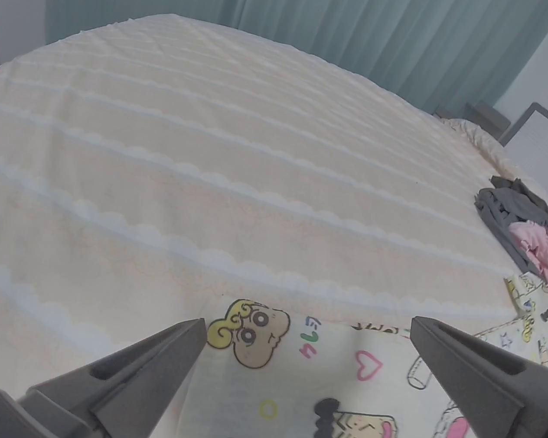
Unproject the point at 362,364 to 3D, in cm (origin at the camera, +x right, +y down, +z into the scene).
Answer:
(5.9, 10.2, 13.3)

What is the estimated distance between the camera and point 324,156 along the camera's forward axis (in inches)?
11.42

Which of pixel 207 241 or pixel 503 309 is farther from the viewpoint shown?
pixel 503 309

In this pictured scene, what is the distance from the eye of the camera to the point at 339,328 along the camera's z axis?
0.469 feet

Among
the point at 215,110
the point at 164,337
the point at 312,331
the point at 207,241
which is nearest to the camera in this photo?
the point at 164,337

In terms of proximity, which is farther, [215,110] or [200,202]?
[215,110]

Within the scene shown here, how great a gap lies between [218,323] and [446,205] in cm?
39.2

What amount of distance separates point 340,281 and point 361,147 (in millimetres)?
260

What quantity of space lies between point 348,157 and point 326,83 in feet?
1.216

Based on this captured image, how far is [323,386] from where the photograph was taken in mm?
120

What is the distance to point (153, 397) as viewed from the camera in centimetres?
5.9

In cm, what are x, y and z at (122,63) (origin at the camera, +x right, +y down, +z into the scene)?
(-28.7, -27.6, 32.1)

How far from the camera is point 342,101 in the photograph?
0.489 meters

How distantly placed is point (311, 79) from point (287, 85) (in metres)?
0.145

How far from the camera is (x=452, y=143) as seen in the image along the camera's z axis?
2.134ft

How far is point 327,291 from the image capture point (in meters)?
0.166

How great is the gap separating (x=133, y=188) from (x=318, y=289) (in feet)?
0.561

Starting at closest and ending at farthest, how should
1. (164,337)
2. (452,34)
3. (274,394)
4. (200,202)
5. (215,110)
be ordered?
1. (164,337)
2. (274,394)
3. (200,202)
4. (215,110)
5. (452,34)

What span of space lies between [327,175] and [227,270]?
17.0 centimetres

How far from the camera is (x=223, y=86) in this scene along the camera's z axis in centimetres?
34.7

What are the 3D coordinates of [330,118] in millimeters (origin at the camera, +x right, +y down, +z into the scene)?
(101, -186, 387)

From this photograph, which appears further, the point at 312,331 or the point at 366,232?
the point at 366,232

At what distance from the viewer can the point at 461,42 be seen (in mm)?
800
